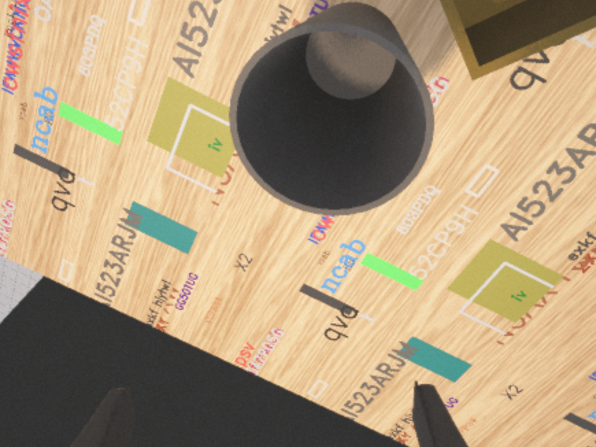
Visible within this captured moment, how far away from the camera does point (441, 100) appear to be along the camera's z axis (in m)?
0.298

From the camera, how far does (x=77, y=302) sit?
70.7 cm

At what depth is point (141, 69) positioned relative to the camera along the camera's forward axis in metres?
0.318

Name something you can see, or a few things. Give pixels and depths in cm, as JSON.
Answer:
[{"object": "cup", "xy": [333, 113], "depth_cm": 28.8}]

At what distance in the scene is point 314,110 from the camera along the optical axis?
0.926 feet

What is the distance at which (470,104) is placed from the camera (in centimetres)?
29.7

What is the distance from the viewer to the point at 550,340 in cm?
37.8

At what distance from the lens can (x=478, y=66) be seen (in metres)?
0.218

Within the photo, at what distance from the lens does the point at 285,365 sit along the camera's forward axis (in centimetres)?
43.8
